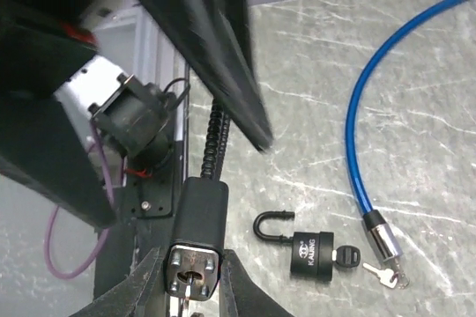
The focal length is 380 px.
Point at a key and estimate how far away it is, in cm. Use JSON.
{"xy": [387, 276], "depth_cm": 44.8}
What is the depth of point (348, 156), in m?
0.497
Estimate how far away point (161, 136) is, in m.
0.510
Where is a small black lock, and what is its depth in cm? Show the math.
Pixel: (315, 257)
Edges: (291, 272), (311, 232)
Span in the image = √((311 - 291)² + (272 - 232)²) = 45 px
True span ≈ 5.4 cm
Depth = focal length · true span / span in the image = 380 · 5.4 / 45 = 45.6 cm
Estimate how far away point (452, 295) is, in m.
0.430
